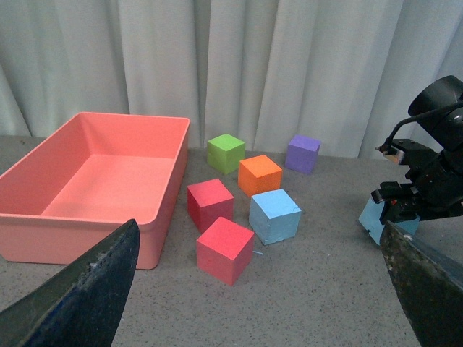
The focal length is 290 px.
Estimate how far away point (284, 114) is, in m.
0.678
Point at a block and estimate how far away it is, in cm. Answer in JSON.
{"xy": [226, 245], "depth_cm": 38.5}
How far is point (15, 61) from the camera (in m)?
0.647
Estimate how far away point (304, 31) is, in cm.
57.7
